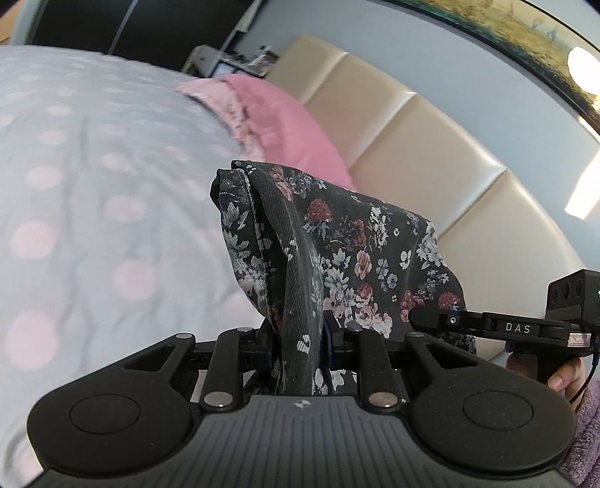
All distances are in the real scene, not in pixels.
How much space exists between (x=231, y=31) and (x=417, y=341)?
2.479 meters

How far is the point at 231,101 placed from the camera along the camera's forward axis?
903 millimetres

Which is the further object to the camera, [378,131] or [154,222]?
[378,131]

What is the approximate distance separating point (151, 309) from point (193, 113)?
760 millimetres

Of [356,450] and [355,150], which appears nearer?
[356,450]

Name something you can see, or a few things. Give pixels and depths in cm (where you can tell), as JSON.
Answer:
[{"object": "cream padded headboard", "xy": [431, 150], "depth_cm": 88.5}, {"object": "dark floral garment", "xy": [338, 240]}]

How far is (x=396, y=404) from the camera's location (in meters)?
0.057

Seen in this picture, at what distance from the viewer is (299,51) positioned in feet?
4.173

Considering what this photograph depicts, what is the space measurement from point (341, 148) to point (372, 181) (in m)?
0.211

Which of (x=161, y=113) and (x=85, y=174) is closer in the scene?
(x=85, y=174)

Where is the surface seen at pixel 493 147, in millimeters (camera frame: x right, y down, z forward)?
(698, -378, 802)

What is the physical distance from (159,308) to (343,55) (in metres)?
1.339

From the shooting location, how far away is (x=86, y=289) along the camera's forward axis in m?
0.263

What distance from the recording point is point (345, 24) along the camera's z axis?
1.179m

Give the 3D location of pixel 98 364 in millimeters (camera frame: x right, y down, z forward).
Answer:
(-219, 122, 220)

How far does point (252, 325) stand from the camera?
398mm

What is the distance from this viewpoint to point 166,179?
502 millimetres

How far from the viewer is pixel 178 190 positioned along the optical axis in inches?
19.76
